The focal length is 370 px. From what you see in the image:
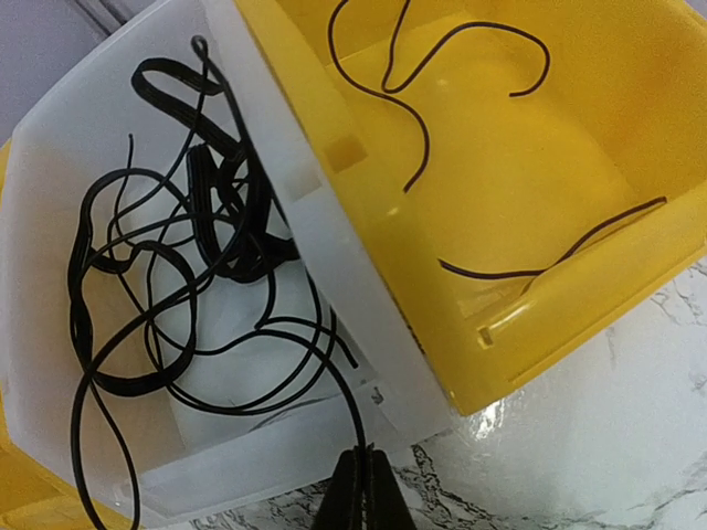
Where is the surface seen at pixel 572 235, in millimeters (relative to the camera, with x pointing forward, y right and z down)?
(126, 81, -14)

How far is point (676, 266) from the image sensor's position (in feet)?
0.272

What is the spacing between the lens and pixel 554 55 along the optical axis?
0.121 m

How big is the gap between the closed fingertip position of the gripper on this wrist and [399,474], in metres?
0.038

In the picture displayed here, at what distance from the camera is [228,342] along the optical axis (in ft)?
0.479

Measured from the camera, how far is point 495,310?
0.278ft

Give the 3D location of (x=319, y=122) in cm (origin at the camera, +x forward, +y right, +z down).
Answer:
(7.0, -0.8, -3.0)

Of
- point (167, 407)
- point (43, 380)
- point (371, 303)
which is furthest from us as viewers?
point (167, 407)

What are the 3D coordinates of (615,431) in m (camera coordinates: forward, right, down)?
(0.107, 0.095, 0.059)

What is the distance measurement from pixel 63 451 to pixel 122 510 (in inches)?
1.17

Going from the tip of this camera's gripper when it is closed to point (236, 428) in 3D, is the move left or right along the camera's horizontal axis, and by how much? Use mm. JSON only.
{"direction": "left", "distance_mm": 51}

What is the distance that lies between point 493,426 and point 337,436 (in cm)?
6.1

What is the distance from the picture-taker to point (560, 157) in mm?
134

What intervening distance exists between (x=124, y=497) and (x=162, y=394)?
0.056m

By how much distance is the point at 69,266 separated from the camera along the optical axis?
11.9 centimetres

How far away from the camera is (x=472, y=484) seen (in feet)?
0.379

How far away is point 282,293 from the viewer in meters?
0.145

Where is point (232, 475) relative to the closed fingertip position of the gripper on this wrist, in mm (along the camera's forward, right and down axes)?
(1, -39, 6)

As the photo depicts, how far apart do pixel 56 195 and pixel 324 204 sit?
14.7 centimetres

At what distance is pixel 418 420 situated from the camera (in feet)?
0.278

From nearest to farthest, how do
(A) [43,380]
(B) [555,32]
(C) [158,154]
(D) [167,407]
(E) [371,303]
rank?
(E) [371,303] < (A) [43,380] < (B) [555,32] < (D) [167,407] < (C) [158,154]

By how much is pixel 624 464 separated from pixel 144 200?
23.9 centimetres

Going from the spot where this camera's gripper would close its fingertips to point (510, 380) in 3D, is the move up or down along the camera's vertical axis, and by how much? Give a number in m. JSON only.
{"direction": "up", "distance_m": 0.026}

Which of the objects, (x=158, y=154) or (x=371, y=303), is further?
(x=158, y=154)

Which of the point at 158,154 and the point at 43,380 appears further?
the point at 158,154

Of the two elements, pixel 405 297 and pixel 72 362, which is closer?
pixel 405 297

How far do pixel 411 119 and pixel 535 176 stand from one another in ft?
0.191
